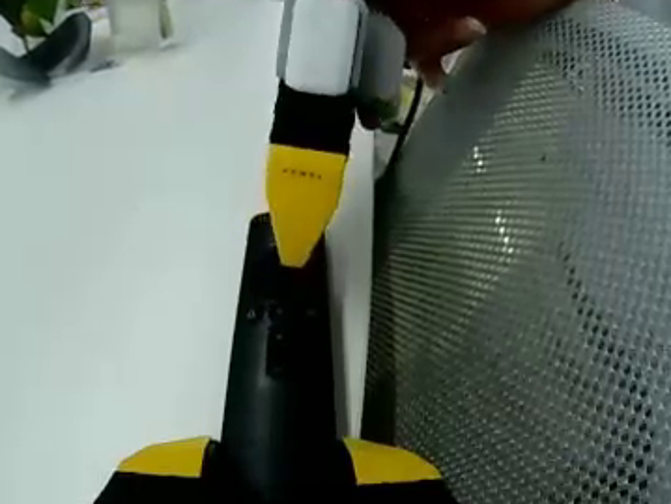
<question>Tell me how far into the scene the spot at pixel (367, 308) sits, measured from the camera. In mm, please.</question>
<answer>Somewhere near 173 millimetres.</answer>
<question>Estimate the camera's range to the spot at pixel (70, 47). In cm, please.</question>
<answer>Close to 42.5 centimetres.</answer>
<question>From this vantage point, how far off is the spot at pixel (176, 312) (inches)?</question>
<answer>It's roughly 6.6 inches from the lens.</answer>
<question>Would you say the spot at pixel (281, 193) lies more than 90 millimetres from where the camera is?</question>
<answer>Yes</answer>
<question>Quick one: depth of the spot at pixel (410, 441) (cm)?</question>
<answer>That's 14.0 centimetres.</answer>
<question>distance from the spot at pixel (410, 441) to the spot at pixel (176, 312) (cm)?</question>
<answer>The distance is about 11.5 centimetres.</answer>
